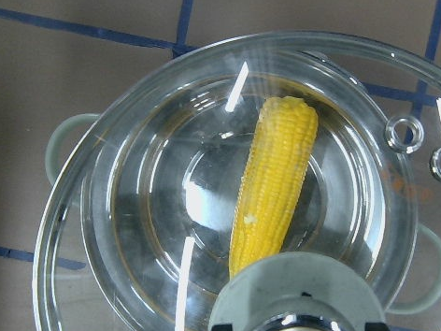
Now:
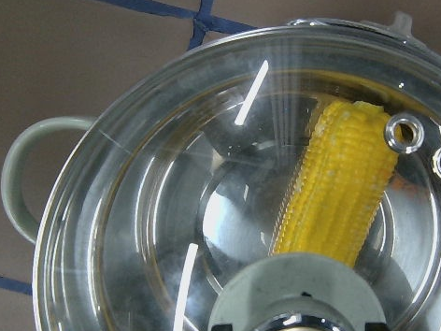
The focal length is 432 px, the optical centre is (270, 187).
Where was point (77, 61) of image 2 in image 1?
[87, 83]
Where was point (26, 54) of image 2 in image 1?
[49, 80]
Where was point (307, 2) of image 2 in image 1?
[255, 32]
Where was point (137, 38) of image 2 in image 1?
[132, 64]
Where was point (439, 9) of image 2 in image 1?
[351, 32]
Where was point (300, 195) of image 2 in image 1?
[250, 164]
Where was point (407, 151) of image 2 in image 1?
moved
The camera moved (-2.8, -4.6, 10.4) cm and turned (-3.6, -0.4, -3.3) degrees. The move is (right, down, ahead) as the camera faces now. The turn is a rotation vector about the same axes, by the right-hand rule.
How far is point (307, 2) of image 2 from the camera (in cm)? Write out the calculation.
Same point in image 1: (255, 32)
Lens distortion: small
Without the rotation = (255, 32) rotated by (3.6, 0.4, 3.3) degrees = (268, 0)
Disparity in x = 268 − 307 = -39 px
Pixels from centre = 268 − 270 = -2 px
Depth = (focal length × move right − pixels from centre × move ahead) ÷ disparity = (432 × (-2.8) − (-2) × 10.4) ÷ (-39) = (-1209.6 − (-20.8)) ÷ (-39) = -1188.8 ÷ (-39) = 30.5 cm
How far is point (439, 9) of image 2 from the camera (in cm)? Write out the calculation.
Same point in image 1: (351, 32)
Lens distortion: small
Without the rotation = (351, 32) rotated by (3.6, 0.4, 3.3) degrees = (366, 6)
Disparity in x = 366 − 439 = -73 px
Pixels from centre = 366 − 270 = 96 px
Depth = (focal length × move right − pixels from centre × move ahead) ÷ disparity = (432 × (-2.8) − 96 × 10.4) ÷ (-73) = (-1209.6 − 998.4) ÷ (-73) = -2208 ÷ (-73) = 30.2 cm
